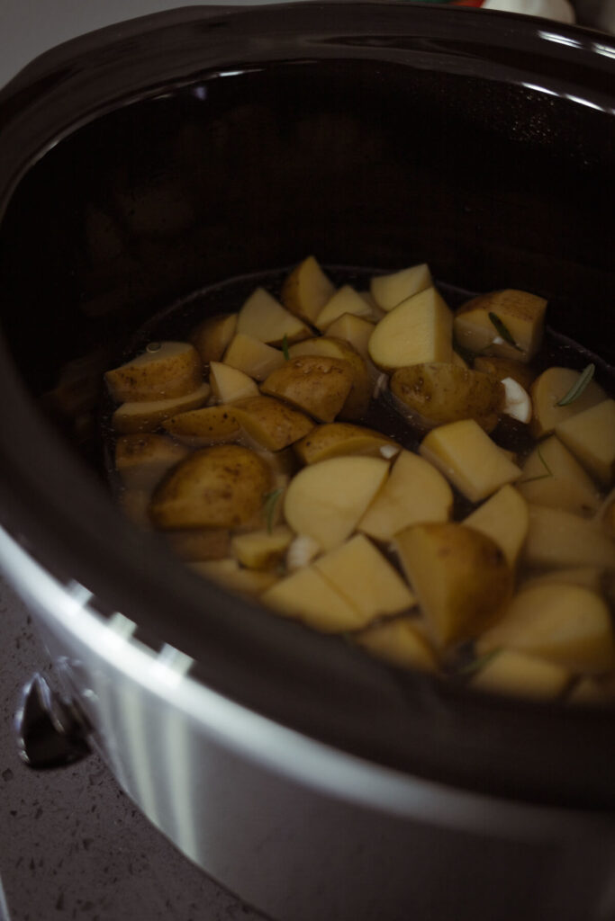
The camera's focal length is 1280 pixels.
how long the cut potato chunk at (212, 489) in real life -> 50 mm.
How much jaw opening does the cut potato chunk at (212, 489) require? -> 32 mm.
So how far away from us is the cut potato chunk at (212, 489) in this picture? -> 502 mm.
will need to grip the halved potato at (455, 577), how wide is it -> 43 mm.
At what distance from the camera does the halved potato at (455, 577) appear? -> 448 mm.
